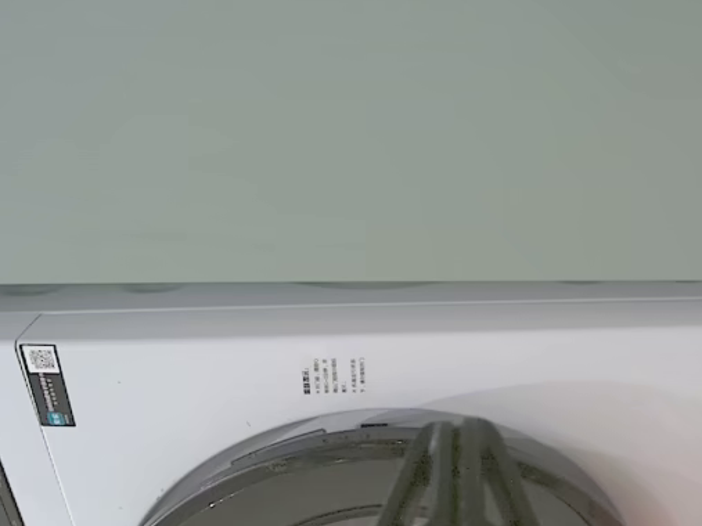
Report the point-to-point distance between the surface at (x=496, y=379) and the surface at (x=603, y=487).
Answer:
Approx. 0.154 m.
Is the surface at (x=100, y=486) in excess of 0.3 m from the lens? Yes or no?
Answer:
Yes.
Can you tell if the surface at (x=11, y=525) is more than 0.3 m away from the camera? Yes or no?
Answer:
Yes.
